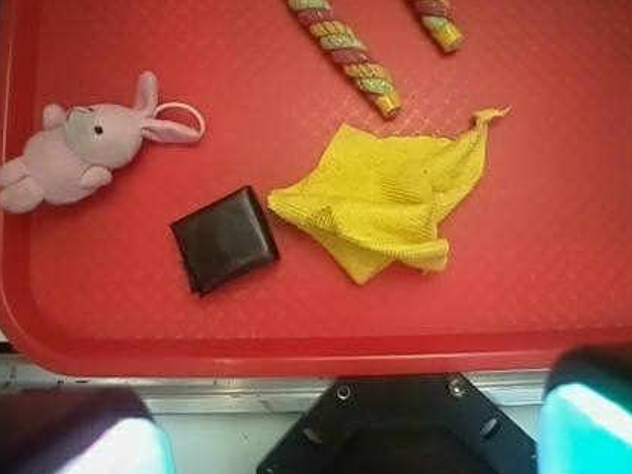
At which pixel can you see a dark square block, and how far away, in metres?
[224, 242], 0.260 metres

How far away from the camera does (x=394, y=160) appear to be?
0.883 feet

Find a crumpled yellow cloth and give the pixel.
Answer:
[383,201]

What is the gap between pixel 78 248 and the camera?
0.933 ft

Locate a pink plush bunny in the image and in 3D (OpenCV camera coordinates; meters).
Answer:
[87,143], at (-0.115, -0.047, 0.257)

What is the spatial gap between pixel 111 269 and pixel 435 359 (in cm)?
18.1

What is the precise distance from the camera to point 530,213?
0.887 ft

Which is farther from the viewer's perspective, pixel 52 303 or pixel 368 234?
pixel 52 303

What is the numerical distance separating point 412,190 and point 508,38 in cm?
11.5

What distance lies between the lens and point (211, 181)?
28.2 cm

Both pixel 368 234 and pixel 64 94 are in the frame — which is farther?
pixel 64 94

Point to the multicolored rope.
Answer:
(339, 43)

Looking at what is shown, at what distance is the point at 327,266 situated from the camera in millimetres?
273

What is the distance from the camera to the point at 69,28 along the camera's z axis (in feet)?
0.966

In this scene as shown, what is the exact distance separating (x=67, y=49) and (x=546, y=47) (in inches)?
11.05

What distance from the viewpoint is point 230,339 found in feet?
0.901

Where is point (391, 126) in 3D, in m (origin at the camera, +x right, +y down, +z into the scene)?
(0.042, -0.062, 0.278)

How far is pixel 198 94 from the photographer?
0.940ft

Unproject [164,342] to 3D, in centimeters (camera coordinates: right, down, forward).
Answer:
(-8.2, 5.7, 27.7)

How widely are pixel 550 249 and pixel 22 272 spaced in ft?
0.960
